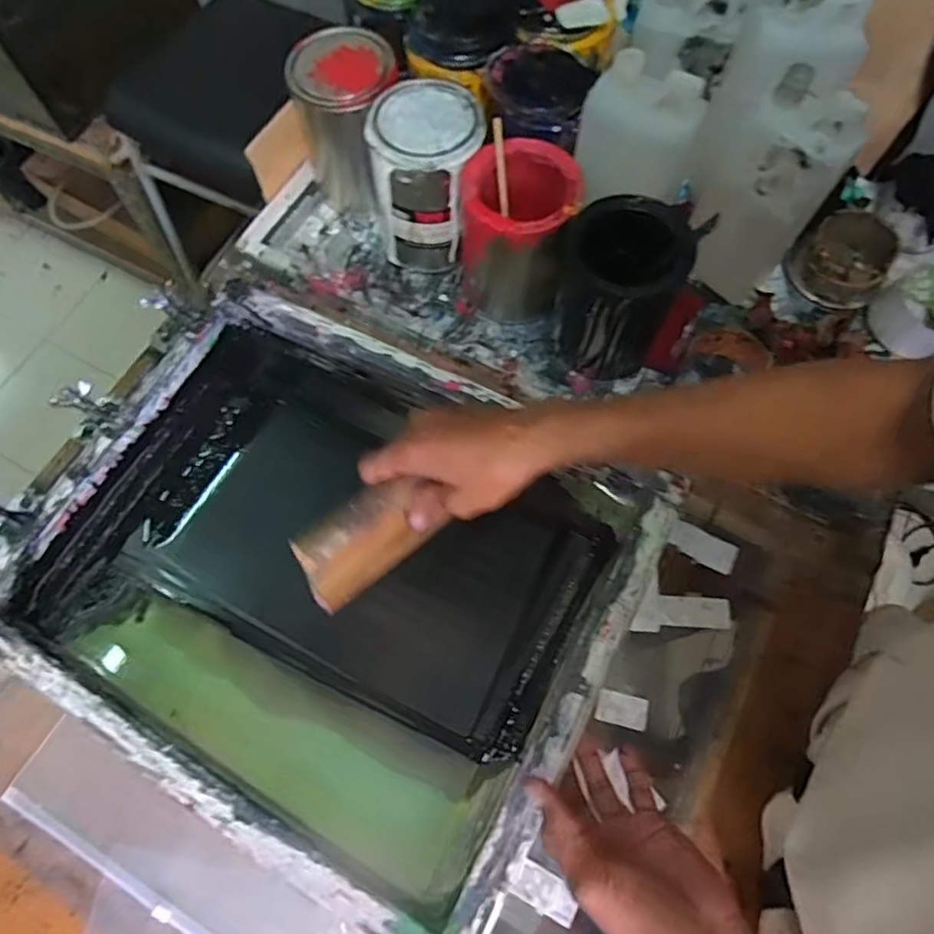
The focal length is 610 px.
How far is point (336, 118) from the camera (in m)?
0.621
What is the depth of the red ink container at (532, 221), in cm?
62.7
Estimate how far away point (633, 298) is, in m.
0.539
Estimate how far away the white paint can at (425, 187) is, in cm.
64.4
